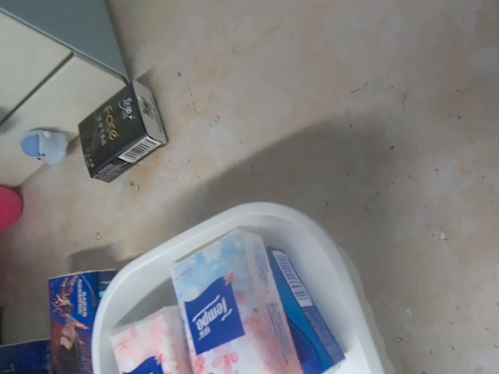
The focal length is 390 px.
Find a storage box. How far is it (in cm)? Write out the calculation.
Location: (122, 133)
Edges: (83, 157), (157, 107)
Apparent span = √((157 − 83)² + (157 − 107)²) = 89 px
Actual span ≈ 6.8 cm
Distance from the camera = focal length × actual span ÷ apparent span = 390 × 6.8 ÷ 89 = 29.8 cm
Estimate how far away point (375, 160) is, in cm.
22.9
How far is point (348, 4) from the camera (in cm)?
24.2
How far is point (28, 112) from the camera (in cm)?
29.2
